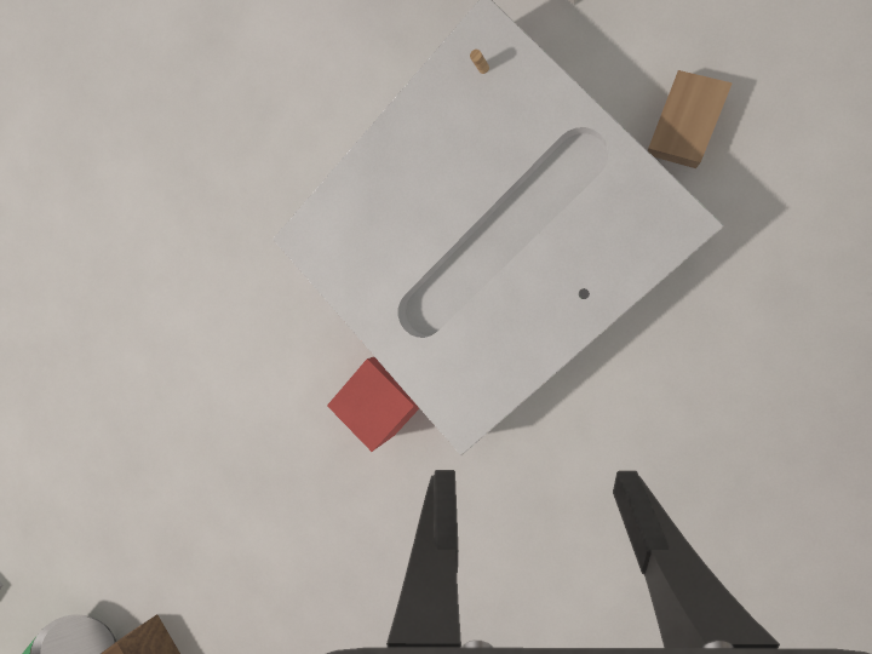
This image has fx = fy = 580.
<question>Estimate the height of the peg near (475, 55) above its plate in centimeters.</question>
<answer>1.6</answer>
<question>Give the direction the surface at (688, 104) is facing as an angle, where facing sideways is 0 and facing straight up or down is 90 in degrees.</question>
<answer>90</answer>
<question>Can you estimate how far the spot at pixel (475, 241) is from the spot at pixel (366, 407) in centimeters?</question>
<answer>9.9</answer>
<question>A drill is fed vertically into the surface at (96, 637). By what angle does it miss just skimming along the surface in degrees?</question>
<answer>0</answer>
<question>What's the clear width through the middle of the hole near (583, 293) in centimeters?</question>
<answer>0.5</answer>
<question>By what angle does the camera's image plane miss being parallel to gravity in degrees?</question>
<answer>72</answer>
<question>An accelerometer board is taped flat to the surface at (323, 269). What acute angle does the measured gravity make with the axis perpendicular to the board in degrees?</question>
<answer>0</answer>
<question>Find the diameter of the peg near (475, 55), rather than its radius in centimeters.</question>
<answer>0.5</answer>
